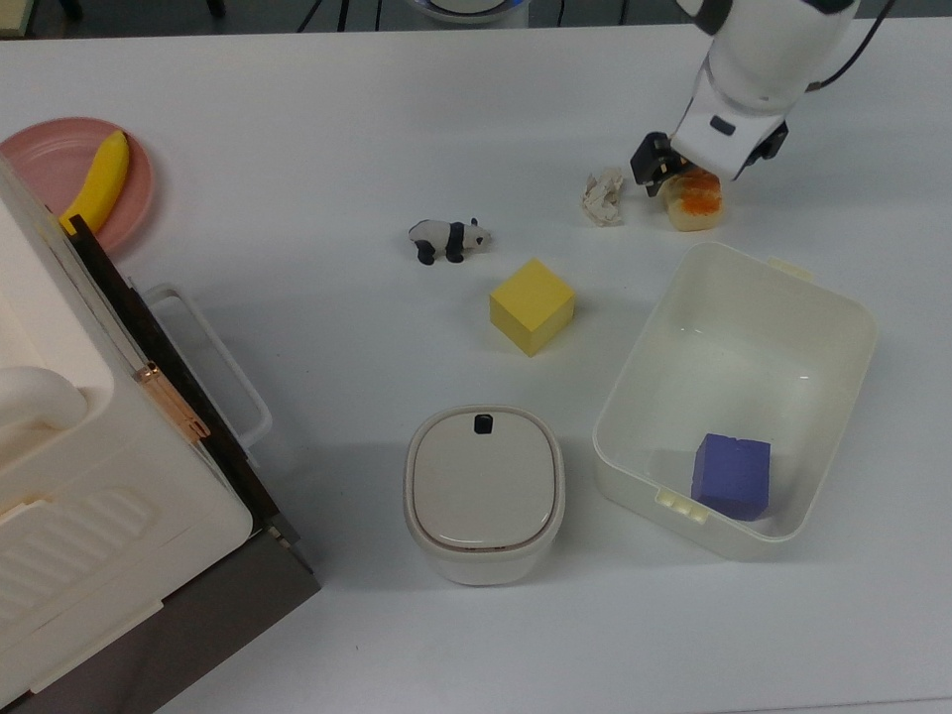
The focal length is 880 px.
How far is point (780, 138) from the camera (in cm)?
88.0
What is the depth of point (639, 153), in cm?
88.3
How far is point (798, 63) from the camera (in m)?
0.676
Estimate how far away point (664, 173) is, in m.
0.893
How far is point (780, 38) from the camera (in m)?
0.652
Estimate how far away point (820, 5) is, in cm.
62.5
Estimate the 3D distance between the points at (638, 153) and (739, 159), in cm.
15.6
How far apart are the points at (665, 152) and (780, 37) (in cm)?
21.0
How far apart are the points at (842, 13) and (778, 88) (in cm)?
8.7
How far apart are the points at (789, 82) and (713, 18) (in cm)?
7.9
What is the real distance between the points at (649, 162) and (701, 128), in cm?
12.0
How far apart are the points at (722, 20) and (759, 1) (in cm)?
5.3
